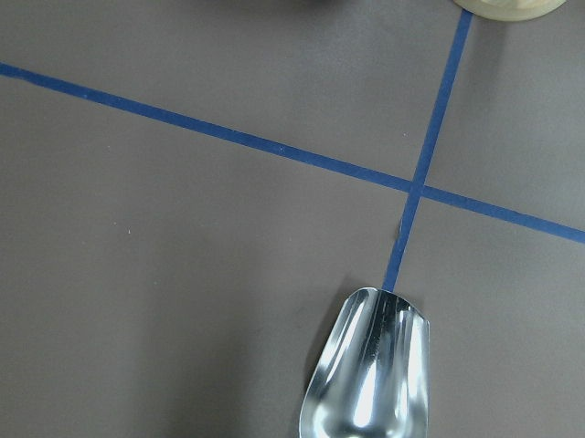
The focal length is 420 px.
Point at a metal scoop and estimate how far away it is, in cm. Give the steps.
Pixel: (368, 387)
Opposite edges: (318, 363), (428, 363)
Apparent size = 428 - 318 = 110 px
True size ≈ 8.8 cm
Distance = focal length * true size / apparent size = 420 * 8.8 / 110 = 33.6 cm
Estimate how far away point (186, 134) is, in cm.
35.1
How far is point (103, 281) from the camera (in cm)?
34.7
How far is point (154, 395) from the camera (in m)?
0.35
